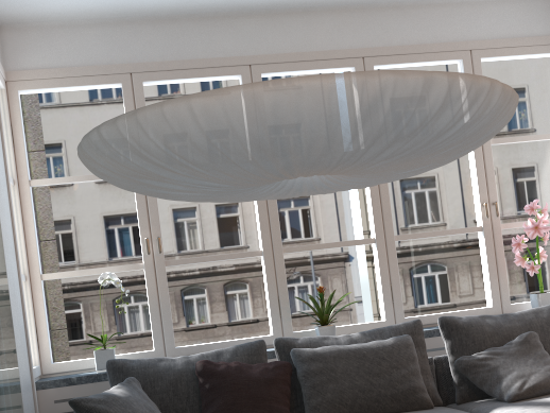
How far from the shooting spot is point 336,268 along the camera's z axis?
193 ft

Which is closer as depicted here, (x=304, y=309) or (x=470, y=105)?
(x=470, y=105)

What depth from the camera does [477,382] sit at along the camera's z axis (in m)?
4.72

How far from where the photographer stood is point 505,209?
177 ft

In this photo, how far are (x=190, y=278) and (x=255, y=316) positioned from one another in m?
4.94

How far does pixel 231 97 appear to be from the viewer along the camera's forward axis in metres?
2.53

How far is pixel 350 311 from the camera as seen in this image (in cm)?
5810

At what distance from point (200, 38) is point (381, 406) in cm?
241

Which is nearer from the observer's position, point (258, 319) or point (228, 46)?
point (228, 46)

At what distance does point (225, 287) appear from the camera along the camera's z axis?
6020 centimetres

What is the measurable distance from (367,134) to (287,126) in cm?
24

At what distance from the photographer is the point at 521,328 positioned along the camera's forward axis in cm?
501

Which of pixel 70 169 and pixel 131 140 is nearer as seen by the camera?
pixel 131 140

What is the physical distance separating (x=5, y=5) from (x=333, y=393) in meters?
2.66

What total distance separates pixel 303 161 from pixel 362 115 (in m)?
0.27

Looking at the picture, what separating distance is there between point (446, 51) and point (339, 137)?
3.40m

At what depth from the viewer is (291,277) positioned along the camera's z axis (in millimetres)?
59320

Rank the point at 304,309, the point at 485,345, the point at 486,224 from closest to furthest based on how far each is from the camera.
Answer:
1. the point at 485,345
2. the point at 486,224
3. the point at 304,309

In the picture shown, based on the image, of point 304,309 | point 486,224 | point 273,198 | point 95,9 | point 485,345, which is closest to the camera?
point 273,198

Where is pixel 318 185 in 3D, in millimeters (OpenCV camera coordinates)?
(154, -74, 3353)

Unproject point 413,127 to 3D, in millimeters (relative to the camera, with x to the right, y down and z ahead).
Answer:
(395, -222, 2689)

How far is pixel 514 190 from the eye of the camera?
53.9 meters

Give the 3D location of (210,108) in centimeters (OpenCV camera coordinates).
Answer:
(-17, -26, 255)
